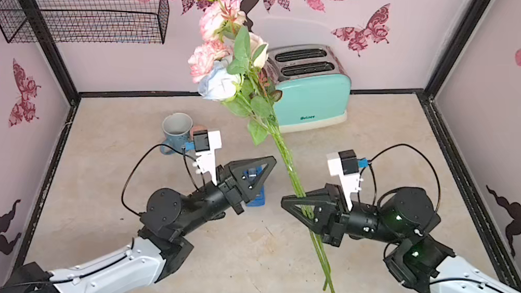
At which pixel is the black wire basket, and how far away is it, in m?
(26, 12), 0.980 m
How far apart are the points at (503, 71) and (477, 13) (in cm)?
22.7
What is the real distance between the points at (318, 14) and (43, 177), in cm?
91.9
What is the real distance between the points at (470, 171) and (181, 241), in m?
0.90
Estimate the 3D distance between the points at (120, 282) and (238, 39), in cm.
37.7
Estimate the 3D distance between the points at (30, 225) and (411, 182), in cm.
102.6
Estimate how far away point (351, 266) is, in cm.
88.0
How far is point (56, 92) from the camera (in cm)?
118.7
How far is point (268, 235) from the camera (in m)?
0.93
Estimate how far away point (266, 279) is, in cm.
86.3
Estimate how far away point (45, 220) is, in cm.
96.1
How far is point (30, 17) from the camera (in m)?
0.97
